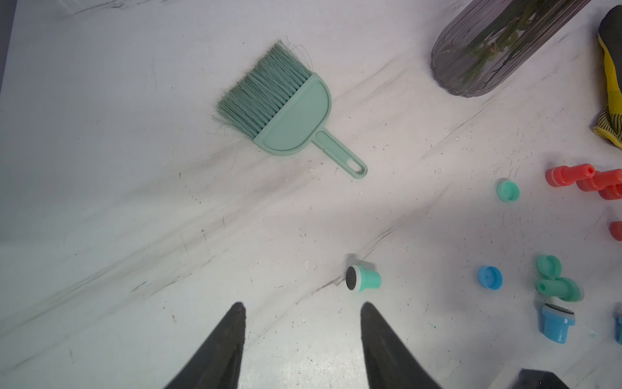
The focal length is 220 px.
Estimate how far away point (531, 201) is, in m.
0.301
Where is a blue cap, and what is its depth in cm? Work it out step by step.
Position in the image: (489, 276)
Edges: (477, 275), (502, 279)
Size in the image = sqrt((502 - 477)**2 + (279 - 275)**2) = 25 px
Physical size ~ 3.3 cm
Depth = focal length * physical size / size in the image = 220 * 3.3 / 25 = 29.0 cm
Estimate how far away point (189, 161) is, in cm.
26.2
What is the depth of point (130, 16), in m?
0.287
